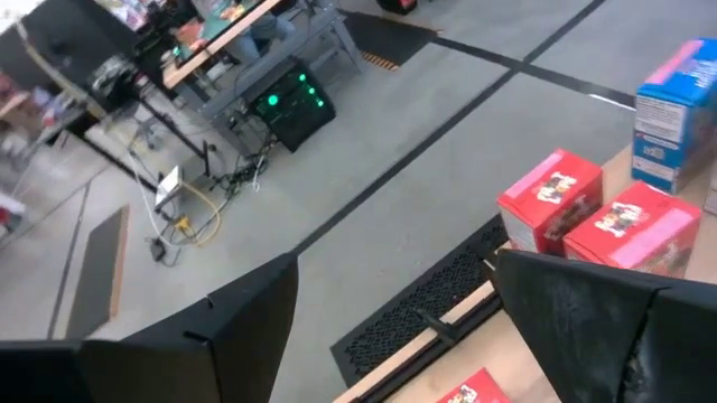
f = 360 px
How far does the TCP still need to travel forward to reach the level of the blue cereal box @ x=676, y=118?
0.208 m from the fingertips.
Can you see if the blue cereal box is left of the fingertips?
no
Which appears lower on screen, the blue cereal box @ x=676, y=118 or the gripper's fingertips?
In the shot, the gripper's fingertips appear lower than the blue cereal box @ x=676, y=118.
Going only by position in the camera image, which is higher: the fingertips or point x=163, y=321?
The fingertips are higher in the camera image.
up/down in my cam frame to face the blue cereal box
Direction: up.
